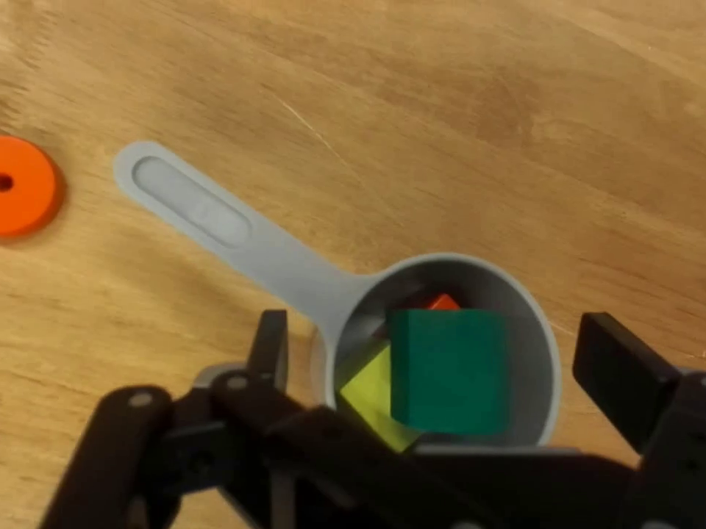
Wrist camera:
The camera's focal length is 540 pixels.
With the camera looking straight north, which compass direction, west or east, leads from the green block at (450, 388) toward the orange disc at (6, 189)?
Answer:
west
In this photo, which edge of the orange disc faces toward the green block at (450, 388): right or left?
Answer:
right
